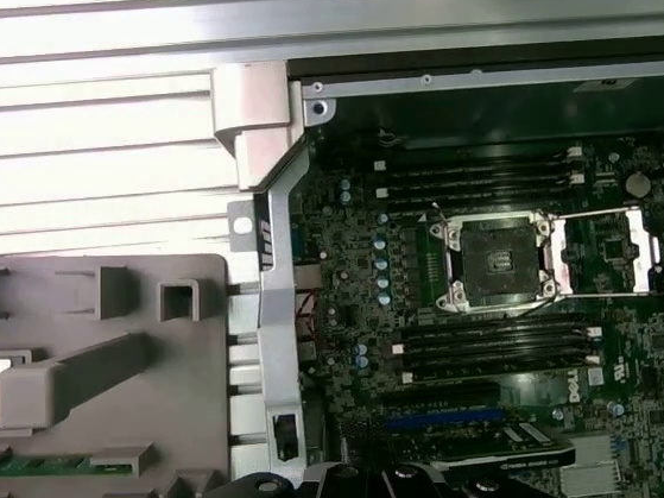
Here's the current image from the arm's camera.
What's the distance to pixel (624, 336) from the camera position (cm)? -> 36.0 cm
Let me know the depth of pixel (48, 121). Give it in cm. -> 38.2 cm
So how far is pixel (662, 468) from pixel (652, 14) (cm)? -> 36.8 cm
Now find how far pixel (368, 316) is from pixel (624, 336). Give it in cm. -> 20.0 cm
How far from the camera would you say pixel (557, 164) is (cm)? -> 36.0 cm
